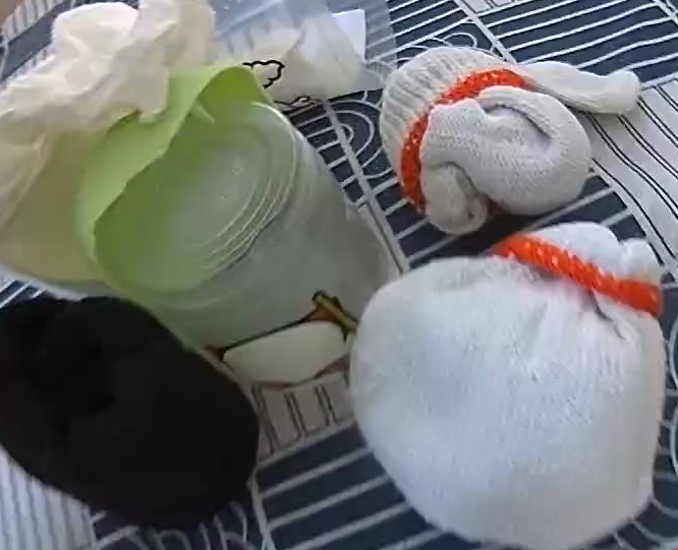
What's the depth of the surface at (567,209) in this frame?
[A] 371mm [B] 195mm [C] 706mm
[B]
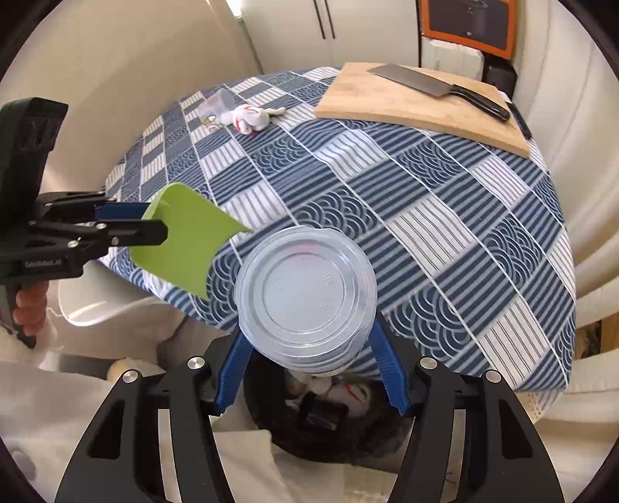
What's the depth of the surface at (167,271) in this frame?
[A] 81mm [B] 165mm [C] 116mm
[B]
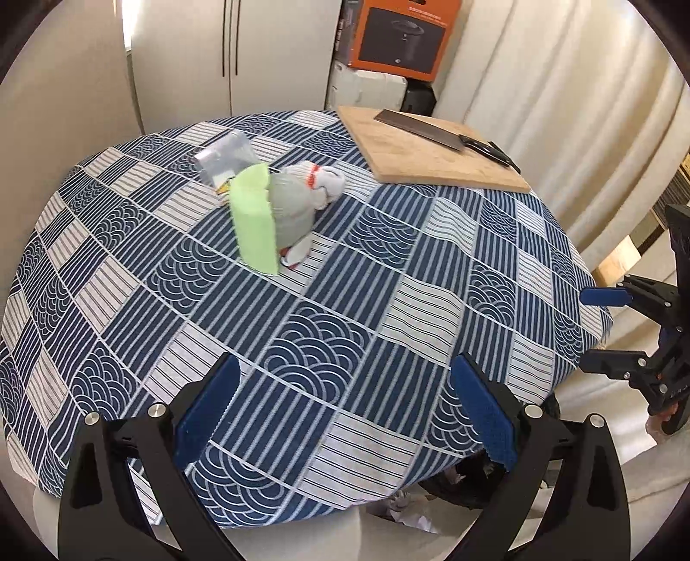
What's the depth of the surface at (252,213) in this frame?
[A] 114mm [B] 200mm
[B]
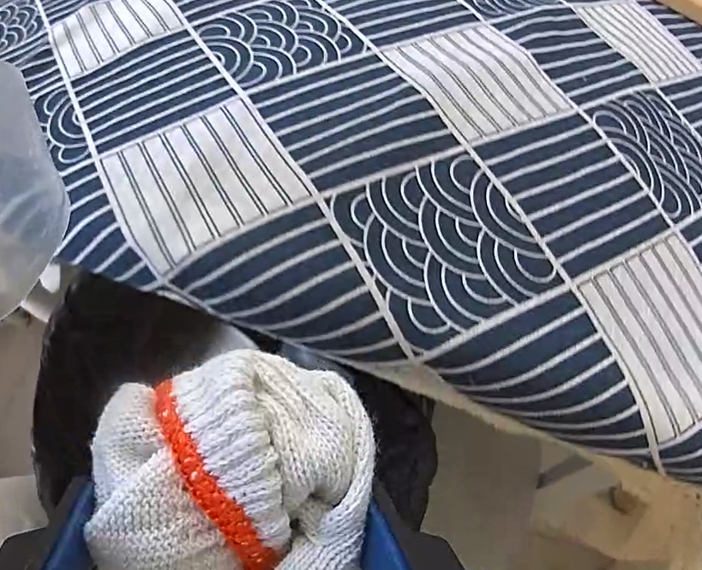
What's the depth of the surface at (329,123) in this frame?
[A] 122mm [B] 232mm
[B]
